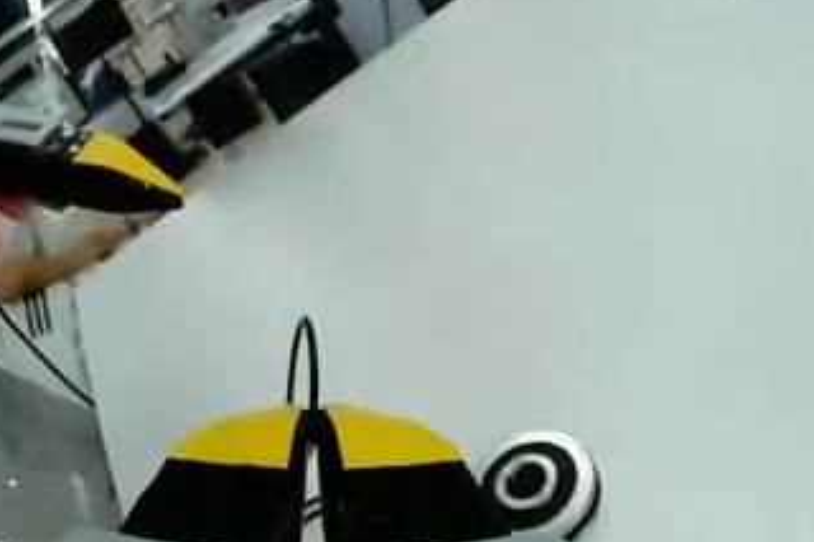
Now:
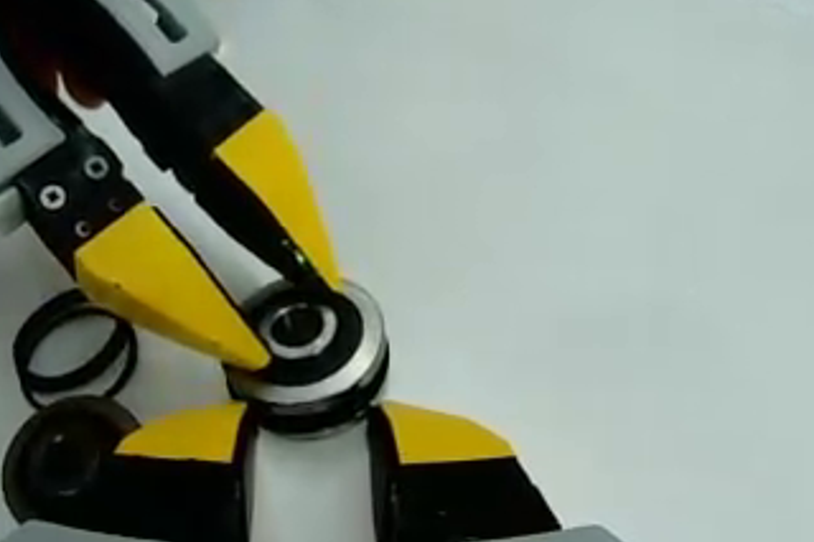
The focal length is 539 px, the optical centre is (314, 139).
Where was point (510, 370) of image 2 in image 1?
[683, 439]
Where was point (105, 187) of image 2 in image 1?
moved
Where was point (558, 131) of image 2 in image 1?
[663, 212]
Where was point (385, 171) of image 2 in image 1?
[533, 304]
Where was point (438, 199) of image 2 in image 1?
[586, 316]
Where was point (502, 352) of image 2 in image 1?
[674, 428]
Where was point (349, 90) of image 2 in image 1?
[473, 233]
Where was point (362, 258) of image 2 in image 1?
[541, 389]
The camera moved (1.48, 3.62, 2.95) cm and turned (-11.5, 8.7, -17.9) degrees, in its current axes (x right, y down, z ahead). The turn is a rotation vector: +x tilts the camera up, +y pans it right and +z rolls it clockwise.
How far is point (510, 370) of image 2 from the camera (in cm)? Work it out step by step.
In image 1: (683, 439)
Lens distortion: too large to triangulate
Depth ≈ 12.6 cm
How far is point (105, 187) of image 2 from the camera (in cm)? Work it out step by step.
In image 1: it moved, so can't triangulate
Depth ≈ 11.2 cm
